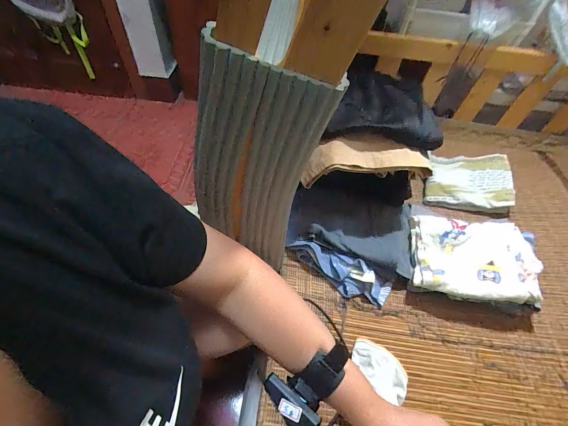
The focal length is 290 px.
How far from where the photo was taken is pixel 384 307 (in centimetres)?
55.2

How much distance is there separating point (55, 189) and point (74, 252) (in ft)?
0.13

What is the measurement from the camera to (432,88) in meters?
0.77

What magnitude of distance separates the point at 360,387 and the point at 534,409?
404 millimetres

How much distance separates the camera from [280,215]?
0.43 meters

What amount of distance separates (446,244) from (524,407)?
0.954 feet

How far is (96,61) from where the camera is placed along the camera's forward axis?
1254 mm

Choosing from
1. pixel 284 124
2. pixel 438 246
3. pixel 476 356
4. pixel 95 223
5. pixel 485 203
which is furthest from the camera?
pixel 485 203

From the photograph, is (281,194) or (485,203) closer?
(281,194)

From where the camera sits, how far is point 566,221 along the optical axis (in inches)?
27.05

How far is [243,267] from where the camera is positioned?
32.0 centimetres

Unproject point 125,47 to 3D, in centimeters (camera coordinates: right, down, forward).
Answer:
(-66.6, -69.5, 120.1)

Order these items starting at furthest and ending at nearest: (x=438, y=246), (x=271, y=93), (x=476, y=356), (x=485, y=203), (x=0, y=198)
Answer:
(x=485, y=203), (x=438, y=246), (x=476, y=356), (x=271, y=93), (x=0, y=198)

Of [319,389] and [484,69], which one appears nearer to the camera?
[319,389]

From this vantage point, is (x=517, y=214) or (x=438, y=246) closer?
(x=438, y=246)

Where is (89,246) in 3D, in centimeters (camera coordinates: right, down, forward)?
(-12.6, 2.2, 18.5)

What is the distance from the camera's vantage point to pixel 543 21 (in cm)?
66.5

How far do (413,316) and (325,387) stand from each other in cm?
32.3

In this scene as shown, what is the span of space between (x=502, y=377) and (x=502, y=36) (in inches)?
27.91

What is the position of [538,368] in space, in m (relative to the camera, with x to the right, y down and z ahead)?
(0.453, 0.276, 0.510)

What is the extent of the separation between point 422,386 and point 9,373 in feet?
1.80

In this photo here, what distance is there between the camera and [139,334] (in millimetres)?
228

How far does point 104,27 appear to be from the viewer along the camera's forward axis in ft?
3.74
